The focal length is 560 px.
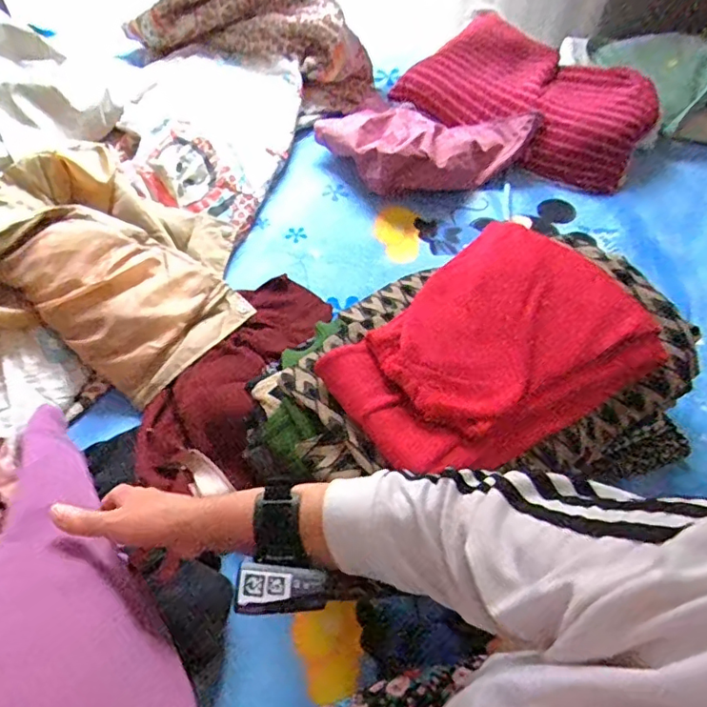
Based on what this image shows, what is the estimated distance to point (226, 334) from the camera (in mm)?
787

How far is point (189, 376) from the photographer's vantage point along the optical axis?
745 millimetres

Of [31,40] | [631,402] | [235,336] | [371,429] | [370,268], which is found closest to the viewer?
[371,429]

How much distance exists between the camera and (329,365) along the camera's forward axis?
1.938ft

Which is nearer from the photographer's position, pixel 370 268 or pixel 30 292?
pixel 30 292

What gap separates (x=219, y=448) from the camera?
67.4 centimetres

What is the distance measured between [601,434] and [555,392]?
72 millimetres

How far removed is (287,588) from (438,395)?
237mm

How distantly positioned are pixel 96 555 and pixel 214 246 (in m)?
0.534

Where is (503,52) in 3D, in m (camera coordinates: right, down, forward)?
(0.283, -0.570, 1.068)

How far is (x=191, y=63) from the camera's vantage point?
106.7cm

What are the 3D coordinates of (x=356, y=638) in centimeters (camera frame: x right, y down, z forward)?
(0.3, 32.0, 62.4)

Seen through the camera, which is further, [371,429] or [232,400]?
[232,400]

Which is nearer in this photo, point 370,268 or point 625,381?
point 625,381

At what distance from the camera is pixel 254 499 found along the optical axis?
0.440 metres

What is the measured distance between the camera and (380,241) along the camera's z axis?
3.072 ft

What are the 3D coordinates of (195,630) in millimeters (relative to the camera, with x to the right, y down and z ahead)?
(-165, 290, 574)

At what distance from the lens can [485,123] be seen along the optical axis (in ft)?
3.343

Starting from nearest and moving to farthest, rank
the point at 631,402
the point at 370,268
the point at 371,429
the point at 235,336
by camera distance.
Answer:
the point at 371,429
the point at 631,402
the point at 235,336
the point at 370,268

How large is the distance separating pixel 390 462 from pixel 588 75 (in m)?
0.881

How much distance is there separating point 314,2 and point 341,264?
0.537 metres

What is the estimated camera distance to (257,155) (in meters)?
0.946

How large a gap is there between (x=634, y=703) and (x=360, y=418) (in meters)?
0.355
